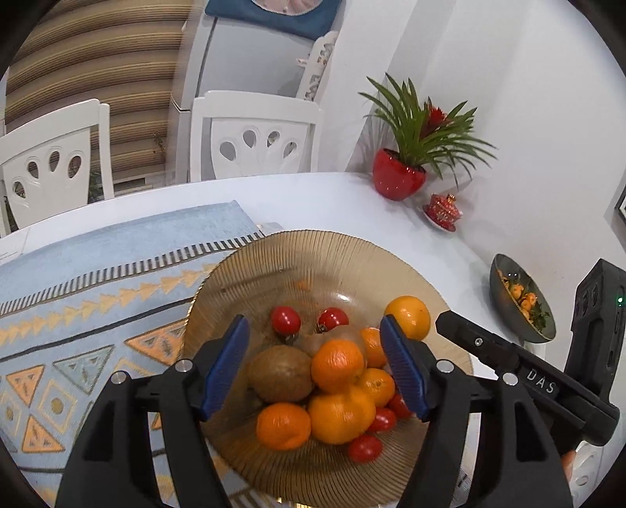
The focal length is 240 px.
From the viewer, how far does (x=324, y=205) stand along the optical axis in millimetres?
494

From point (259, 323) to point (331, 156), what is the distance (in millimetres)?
616

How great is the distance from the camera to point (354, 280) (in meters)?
0.286

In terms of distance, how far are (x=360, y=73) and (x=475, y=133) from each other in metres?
0.369

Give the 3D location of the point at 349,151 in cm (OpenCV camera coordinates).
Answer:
(10.4, -30.9, 65.1)

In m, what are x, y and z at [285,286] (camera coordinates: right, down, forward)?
(-0.030, 0.031, 0.264)

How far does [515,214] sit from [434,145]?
0.299m

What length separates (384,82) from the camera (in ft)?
1.618

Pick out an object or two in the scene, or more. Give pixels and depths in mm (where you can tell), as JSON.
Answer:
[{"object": "red plant pot", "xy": [397, 176], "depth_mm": 569}, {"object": "blue patterned cloth", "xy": [98, 293]}, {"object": "ribbed amber glass bowl", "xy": [313, 254]}, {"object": "red lidded cup", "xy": [442, 209], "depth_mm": 562}, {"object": "brown kiwi", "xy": [280, 373], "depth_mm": 161}]

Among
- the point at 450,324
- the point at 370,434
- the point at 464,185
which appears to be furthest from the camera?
the point at 464,185

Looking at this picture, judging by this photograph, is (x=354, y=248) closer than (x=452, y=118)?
Yes

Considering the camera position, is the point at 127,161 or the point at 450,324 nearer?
the point at 450,324

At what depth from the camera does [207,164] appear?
0.497 metres

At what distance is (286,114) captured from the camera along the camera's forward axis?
1.765 feet

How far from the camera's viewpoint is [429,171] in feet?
2.163

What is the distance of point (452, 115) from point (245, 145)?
0.542 meters

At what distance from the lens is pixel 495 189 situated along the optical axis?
0.513 metres

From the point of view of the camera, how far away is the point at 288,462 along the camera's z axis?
0.141 meters
